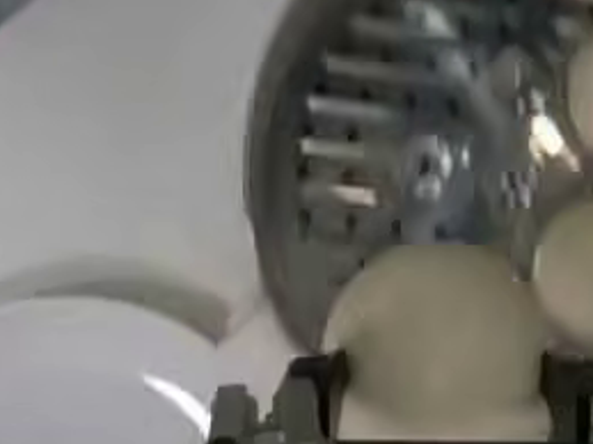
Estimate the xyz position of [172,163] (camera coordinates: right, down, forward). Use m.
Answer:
(-0.084, -0.041, 0.543)

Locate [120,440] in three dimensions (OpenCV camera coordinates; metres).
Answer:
(-0.118, 0.149, 0.541)

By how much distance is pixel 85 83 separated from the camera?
0.539 metres

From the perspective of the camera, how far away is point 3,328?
52.5 centimetres

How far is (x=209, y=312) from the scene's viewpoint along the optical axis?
0.546 meters

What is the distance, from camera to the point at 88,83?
1.769 ft

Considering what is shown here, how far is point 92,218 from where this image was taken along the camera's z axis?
542 mm

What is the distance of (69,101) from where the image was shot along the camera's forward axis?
53.9 cm

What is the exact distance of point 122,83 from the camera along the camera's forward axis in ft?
1.771

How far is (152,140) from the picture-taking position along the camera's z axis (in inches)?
21.33

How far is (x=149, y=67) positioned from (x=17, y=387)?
23.4 centimetres

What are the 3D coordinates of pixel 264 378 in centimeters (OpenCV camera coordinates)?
(-2.1, 11.1, 54.6)

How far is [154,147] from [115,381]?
0.530ft

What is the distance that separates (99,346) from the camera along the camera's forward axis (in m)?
0.527

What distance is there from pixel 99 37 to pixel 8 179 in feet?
0.376
